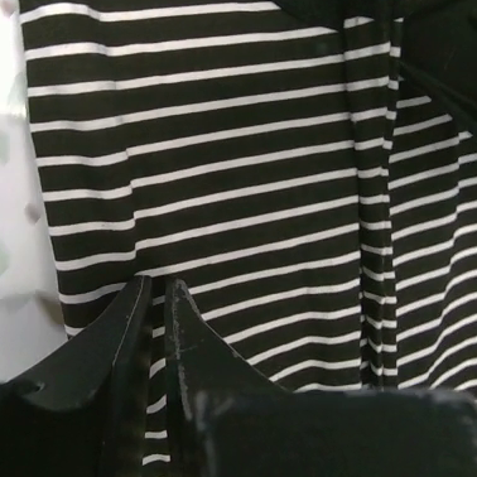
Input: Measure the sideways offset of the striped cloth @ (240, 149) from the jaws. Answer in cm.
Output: 2.6 centimetres right.
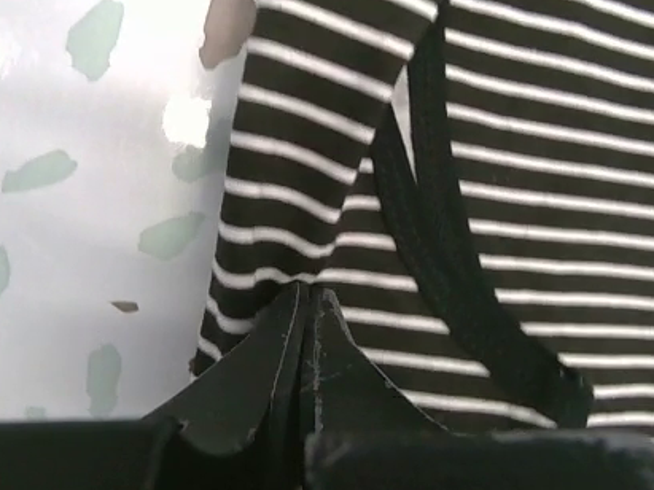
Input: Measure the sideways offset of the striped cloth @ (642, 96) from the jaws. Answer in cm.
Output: 9.6 centimetres right.
